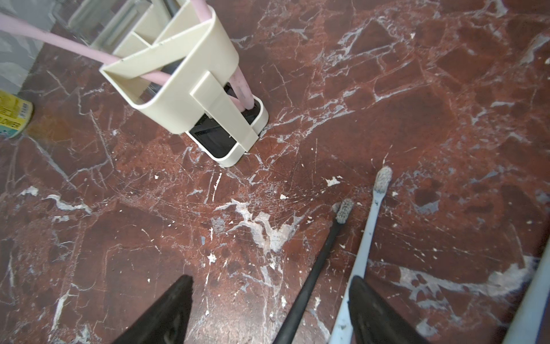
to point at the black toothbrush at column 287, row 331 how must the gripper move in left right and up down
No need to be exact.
15 mm to the right and 93 mm down
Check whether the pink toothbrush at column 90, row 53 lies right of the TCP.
No
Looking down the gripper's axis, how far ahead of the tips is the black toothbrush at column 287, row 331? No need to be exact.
Roughly 26 mm
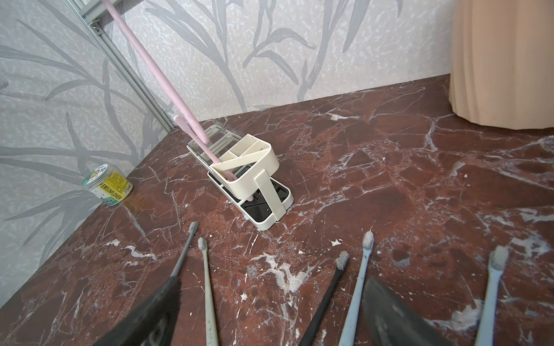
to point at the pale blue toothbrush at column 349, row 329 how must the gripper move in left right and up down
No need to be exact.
80 mm to the right and 134 mm down
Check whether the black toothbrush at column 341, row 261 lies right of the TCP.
Yes
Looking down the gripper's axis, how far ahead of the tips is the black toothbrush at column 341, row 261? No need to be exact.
Roughly 105 mm
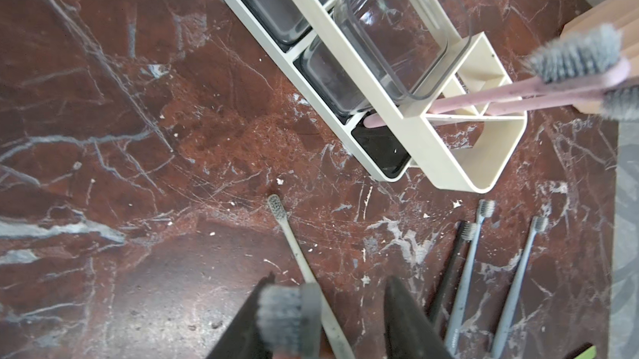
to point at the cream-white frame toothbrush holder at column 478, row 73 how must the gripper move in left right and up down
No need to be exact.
111 mm to the right and 45 mm up
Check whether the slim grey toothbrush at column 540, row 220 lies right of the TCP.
Yes
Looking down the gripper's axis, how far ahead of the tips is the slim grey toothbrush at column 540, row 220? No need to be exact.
Roughly 215 mm
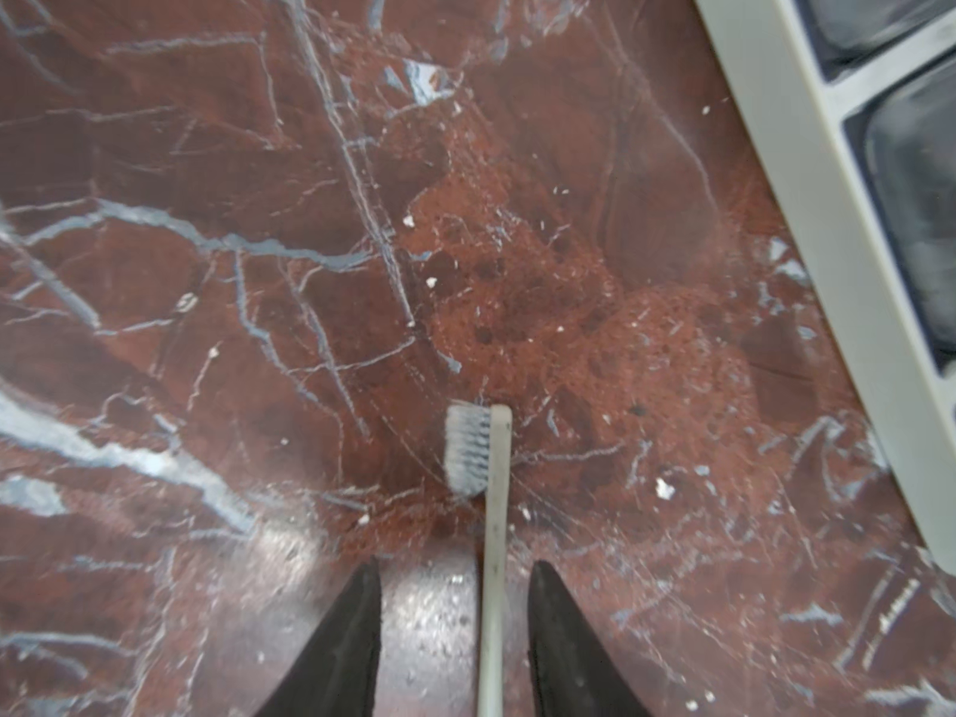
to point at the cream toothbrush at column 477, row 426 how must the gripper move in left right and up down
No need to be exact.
7 mm to the right and 22 mm up
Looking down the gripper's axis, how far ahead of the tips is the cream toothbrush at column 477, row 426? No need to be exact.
Roughly 28 mm
